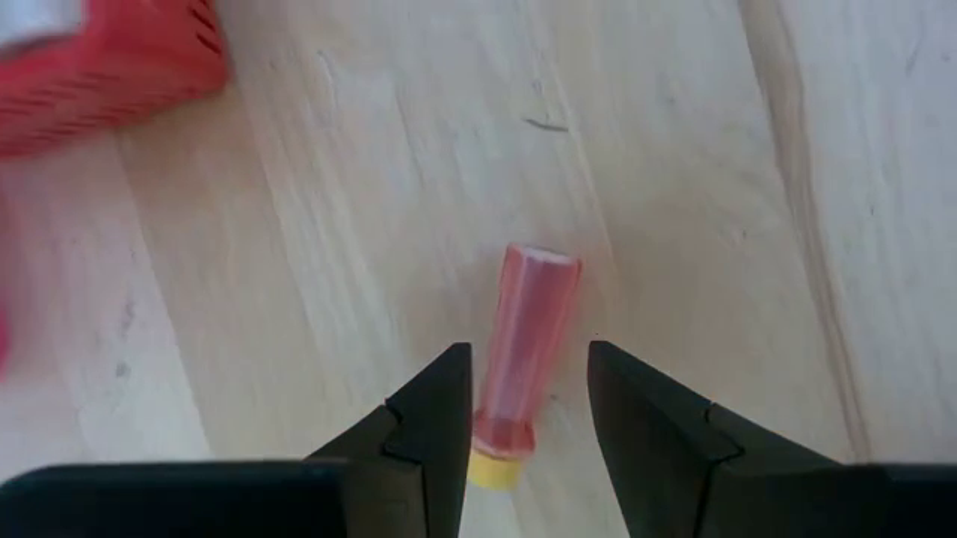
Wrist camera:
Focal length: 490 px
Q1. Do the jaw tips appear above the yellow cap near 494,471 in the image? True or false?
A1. True.

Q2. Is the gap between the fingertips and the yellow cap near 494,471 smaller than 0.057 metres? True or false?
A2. True.

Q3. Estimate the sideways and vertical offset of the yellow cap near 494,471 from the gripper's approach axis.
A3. Left 0.007 metres and down 0.038 metres.

